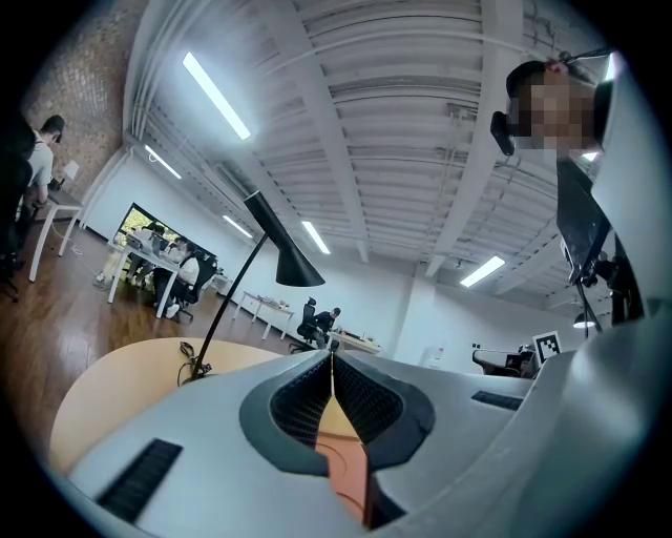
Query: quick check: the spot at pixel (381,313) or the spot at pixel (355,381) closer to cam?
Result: the spot at pixel (355,381)
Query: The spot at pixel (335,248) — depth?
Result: 4.73 m
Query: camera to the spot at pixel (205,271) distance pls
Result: 2.15 m
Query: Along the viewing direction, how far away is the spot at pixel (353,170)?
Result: 2.23 m
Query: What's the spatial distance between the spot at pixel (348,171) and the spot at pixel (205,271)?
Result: 2.72 m
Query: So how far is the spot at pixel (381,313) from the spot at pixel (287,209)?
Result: 3.31 m
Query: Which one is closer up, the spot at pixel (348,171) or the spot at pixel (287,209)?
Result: the spot at pixel (348,171)
